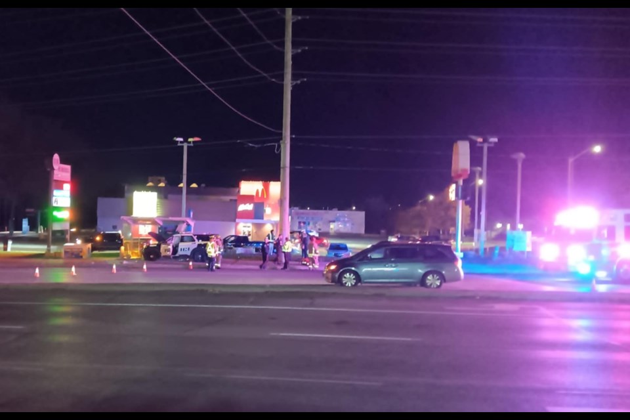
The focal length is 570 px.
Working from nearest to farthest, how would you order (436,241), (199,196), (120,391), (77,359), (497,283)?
(120,391), (77,359), (497,283), (436,241), (199,196)

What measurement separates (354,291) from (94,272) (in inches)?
457

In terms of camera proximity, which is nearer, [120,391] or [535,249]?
[120,391]

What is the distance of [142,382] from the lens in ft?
23.0

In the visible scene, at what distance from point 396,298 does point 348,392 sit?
992 cm

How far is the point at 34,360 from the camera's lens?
816 centimetres

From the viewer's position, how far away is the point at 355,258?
1862 centimetres

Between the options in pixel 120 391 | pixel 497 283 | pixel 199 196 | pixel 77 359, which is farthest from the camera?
pixel 199 196

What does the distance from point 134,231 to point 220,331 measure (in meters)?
26.6

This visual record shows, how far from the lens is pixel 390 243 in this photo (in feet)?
63.1

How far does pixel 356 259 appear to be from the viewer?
731 inches

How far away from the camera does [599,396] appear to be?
6.63m

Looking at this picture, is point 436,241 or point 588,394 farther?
point 436,241

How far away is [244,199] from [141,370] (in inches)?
1935

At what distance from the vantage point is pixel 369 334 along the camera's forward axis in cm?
1055

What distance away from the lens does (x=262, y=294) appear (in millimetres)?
17000

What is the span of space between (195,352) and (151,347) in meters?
0.82

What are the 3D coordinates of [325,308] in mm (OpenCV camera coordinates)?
(266, 2428, 14062)

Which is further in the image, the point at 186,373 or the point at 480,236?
the point at 480,236

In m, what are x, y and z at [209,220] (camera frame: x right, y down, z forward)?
(-9.89, 0.95, 53.38)

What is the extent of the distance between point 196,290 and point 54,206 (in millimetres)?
19520

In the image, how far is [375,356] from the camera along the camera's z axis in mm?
8656

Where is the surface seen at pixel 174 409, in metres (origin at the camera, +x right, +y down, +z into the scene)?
(-1.46, 2.08, 5.98)
